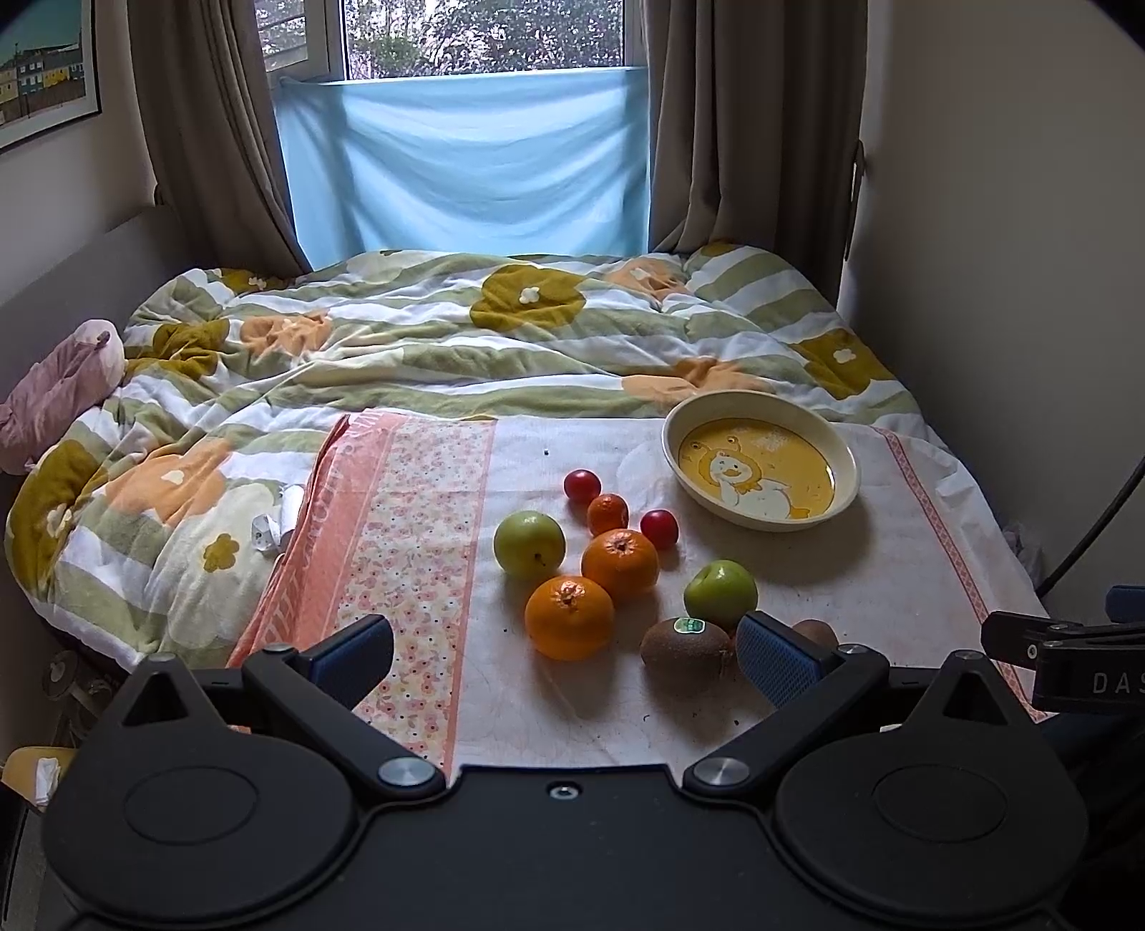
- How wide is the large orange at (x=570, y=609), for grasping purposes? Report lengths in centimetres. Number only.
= 6.0
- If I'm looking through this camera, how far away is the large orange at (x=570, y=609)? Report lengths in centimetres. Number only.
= 34.6
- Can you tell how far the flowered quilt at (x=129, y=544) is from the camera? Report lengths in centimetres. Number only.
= 64.1
